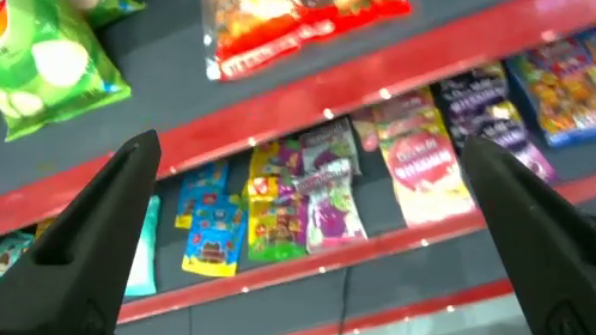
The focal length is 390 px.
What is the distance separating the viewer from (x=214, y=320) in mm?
1071

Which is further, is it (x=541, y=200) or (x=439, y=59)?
(x=439, y=59)

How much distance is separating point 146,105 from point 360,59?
21.2cm

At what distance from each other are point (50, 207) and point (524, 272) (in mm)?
442

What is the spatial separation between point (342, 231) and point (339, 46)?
404 mm

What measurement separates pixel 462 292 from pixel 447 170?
42.9 centimetres

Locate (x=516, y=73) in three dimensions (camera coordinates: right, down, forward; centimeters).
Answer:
(37.3, -16.0, 68.5)

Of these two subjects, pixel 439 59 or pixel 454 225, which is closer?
pixel 439 59

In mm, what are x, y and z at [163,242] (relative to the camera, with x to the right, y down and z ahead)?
(-274, 153, 794)

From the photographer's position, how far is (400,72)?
32.5cm

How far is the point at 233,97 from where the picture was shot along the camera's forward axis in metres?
0.346

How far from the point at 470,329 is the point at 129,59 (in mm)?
938

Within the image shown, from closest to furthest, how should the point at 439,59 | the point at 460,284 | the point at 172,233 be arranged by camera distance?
the point at 439,59 < the point at 172,233 < the point at 460,284

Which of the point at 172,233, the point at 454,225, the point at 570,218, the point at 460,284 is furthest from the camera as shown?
the point at 460,284

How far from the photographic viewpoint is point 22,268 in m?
0.074

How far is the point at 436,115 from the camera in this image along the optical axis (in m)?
0.705

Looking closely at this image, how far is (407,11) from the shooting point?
1.069 feet

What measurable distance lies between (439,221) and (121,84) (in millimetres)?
510

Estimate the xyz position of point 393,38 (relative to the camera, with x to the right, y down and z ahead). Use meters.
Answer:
(0.076, -0.103, 0.318)

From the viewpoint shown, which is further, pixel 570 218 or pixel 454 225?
pixel 454 225

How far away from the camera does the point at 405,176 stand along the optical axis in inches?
26.51

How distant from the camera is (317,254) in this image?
2.240ft

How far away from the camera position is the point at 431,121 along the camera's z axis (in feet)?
2.287
